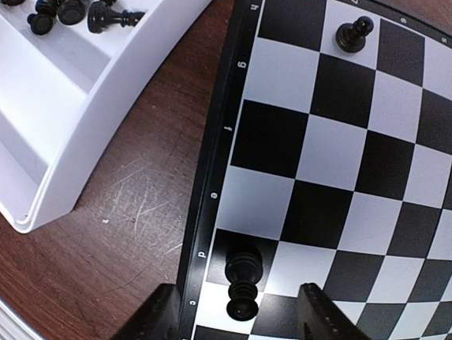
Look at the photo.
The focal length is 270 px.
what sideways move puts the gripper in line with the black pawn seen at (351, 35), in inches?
Right 2.1 inches
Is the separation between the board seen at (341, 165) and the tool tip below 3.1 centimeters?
No
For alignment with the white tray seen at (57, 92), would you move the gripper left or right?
Left
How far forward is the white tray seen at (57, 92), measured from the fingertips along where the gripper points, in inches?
3.2 inches
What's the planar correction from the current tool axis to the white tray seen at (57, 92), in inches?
Left 4.4 inches, up 2.6 inches
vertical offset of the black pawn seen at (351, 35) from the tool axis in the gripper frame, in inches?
Up 3.7 inches
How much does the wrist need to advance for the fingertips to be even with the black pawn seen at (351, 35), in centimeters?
6.2 centimeters
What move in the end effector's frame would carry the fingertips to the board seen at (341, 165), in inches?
Right 2.0 inches, up 1.3 inches, forward 1.9 inches
